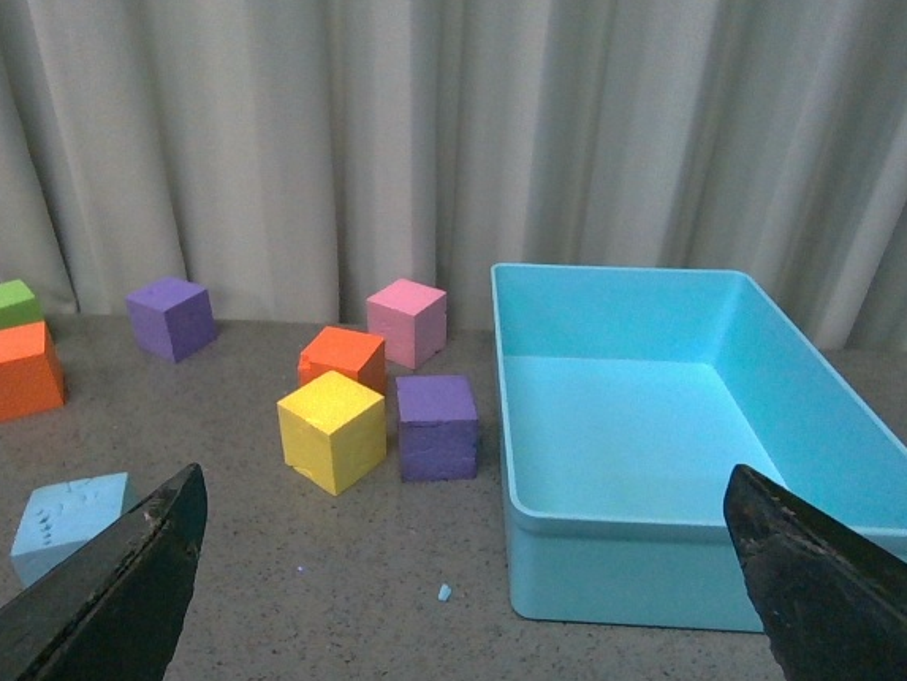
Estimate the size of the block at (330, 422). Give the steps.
True size ~ 8.3 cm
Edges: (304, 386), (366, 473)
Size in the image = sqrt((366 - 304)**2 + (473 - 386)**2) = 107 px
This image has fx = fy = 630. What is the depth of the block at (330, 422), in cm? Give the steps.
Depth = focal length * true size / size in the image = 630 * 8.3 / 107 = 48.9 cm
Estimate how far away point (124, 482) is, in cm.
41.1
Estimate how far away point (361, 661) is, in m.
0.366
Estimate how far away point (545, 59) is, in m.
0.580
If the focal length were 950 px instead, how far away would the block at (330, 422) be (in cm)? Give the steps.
Depth = focal length * true size / size in the image = 950 * 8.3 / 107 = 73.7 cm
